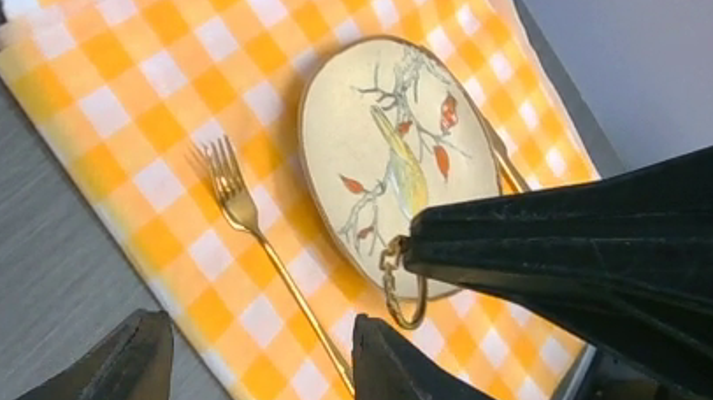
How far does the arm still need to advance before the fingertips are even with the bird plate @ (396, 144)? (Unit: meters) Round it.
0.30 meters
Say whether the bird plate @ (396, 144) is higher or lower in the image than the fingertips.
higher
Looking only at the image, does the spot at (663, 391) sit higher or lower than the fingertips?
lower
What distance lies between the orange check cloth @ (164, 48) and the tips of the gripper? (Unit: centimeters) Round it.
32 centimeters
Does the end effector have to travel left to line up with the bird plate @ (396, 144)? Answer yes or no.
no
